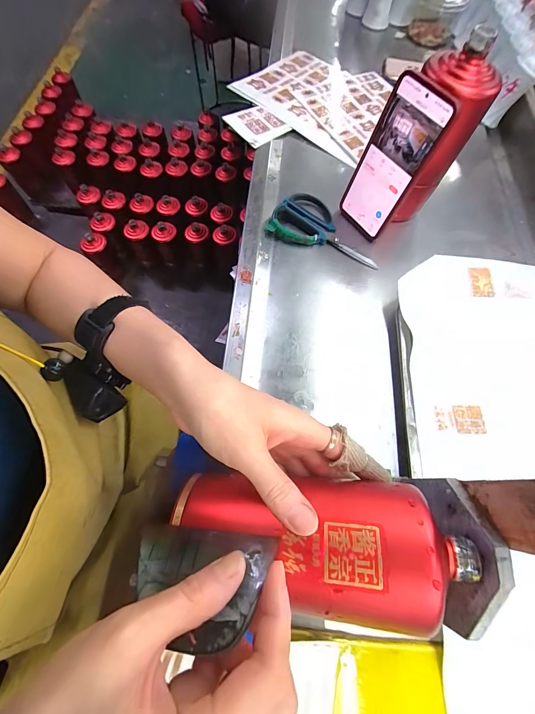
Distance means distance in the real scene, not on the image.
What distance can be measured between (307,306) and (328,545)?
0.927 ft

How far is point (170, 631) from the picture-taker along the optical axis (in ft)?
0.478

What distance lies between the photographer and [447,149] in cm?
36.8

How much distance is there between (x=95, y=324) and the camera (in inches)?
9.90

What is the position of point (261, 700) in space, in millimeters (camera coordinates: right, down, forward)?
(-3, 142, 128)

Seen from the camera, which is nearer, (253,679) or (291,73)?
(253,679)

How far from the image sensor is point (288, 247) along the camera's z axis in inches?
17.25

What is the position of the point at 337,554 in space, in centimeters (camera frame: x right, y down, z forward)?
(4.0, 11.4, 17.8)

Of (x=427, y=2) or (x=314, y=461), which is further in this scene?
(x=427, y=2)

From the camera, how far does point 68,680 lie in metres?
0.127

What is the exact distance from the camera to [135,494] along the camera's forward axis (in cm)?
38.2

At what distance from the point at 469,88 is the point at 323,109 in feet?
1.049

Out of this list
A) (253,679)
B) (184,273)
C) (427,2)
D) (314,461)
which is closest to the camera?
(253,679)

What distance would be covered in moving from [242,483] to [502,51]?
0.903 metres

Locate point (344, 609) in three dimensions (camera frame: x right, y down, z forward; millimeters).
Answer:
(46, 150, 184)

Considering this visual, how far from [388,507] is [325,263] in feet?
1.066

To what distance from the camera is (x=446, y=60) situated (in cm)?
33.5

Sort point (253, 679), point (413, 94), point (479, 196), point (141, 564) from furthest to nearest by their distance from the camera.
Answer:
point (479, 196) → point (413, 94) → point (141, 564) → point (253, 679)

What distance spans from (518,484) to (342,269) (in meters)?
0.317

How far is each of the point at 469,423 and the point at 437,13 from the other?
962 mm

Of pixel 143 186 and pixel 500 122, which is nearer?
pixel 500 122

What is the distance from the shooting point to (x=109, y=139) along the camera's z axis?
3.815 ft

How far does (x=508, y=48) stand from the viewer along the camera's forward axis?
1.895ft
